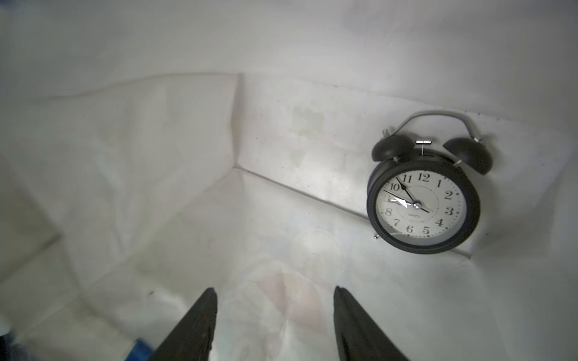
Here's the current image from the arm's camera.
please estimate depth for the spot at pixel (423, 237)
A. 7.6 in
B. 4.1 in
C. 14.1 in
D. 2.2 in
A
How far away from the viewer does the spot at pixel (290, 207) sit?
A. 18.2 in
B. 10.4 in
B
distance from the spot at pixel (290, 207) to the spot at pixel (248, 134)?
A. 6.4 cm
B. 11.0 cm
B
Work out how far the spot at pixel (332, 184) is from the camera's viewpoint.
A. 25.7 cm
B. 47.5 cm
A
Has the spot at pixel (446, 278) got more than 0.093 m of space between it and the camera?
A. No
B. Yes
B
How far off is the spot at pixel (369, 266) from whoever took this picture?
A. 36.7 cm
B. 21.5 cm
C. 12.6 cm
B
